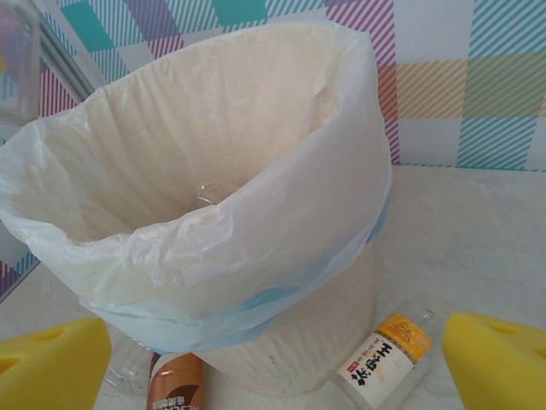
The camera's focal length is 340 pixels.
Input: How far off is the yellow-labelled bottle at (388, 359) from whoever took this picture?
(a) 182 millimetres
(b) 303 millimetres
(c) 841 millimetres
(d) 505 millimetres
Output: b
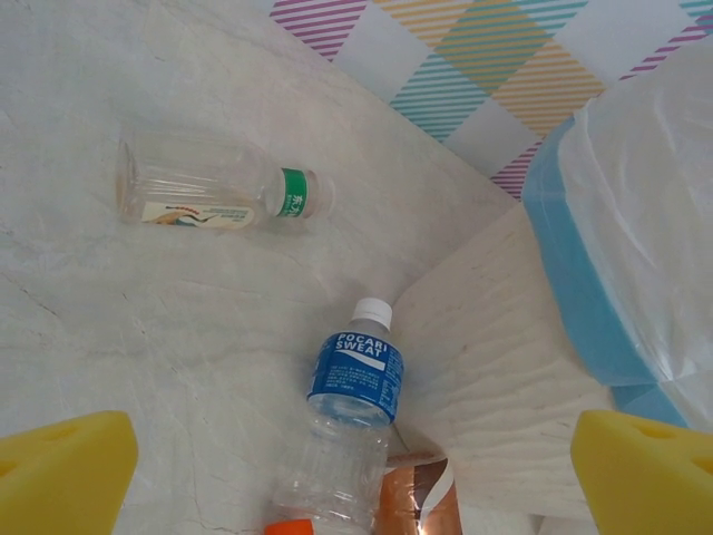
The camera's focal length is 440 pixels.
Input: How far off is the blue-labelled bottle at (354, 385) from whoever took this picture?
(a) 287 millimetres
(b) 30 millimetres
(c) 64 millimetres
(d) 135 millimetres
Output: a
